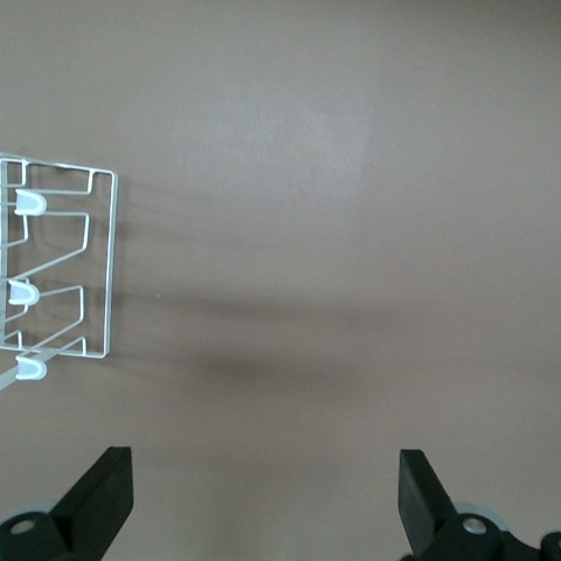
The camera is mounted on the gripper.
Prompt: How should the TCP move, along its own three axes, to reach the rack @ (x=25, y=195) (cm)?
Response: Left 21.7 centimetres, up 11.8 centimetres, forward 22.2 centimetres

